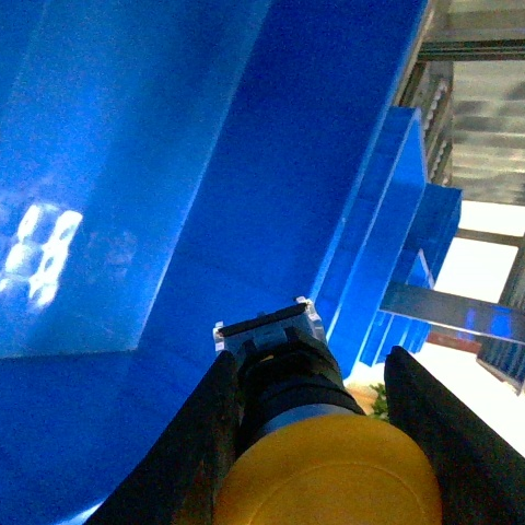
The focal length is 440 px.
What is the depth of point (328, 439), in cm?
6.7
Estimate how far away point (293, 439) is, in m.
0.068
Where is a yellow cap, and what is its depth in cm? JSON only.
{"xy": [327, 469], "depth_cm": 6.5}
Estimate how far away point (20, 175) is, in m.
0.290
